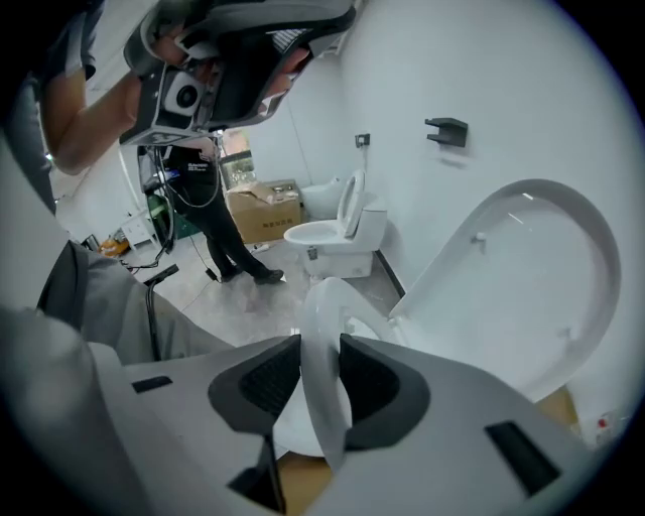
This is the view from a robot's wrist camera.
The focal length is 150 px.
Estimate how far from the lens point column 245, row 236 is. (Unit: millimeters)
It's roughly 1681 mm from the lens.

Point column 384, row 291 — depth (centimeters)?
Close to 112.8 cm.

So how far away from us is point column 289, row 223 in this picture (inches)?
That's 67.0 in.

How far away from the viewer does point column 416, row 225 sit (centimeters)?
81.0 cm or so.

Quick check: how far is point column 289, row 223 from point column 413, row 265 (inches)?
Looks like 52.6 in.

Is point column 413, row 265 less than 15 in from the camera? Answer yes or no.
No.

